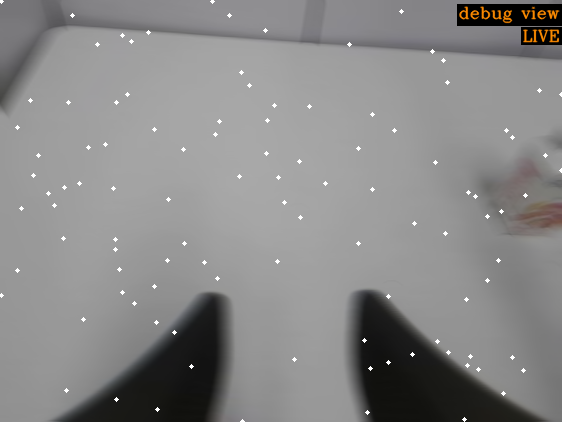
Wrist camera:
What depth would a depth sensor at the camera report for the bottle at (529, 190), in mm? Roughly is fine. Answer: 415 millimetres
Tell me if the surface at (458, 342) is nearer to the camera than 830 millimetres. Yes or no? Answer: yes
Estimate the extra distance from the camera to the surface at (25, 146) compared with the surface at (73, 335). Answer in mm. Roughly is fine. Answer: 139 millimetres
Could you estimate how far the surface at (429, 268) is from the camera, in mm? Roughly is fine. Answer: 412 millimetres
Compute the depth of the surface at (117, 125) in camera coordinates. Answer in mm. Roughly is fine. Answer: 519 millimetres
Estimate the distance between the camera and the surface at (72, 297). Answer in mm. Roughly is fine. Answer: 366 millimetres
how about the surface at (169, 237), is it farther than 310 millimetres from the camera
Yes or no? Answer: yes
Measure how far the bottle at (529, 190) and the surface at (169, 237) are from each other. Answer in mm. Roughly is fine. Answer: 346 millimetres
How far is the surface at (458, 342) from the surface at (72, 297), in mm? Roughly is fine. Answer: 326 millimetres
